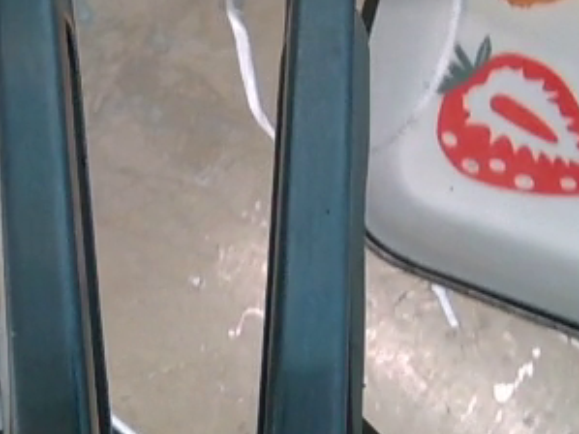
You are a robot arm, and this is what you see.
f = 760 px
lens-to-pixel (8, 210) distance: 8 centimeters
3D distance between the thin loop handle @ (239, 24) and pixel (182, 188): 8 centimeters
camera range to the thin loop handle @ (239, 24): 32 centimeters
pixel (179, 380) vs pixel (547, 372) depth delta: 7 centimeters
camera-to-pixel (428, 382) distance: 31 centimeters
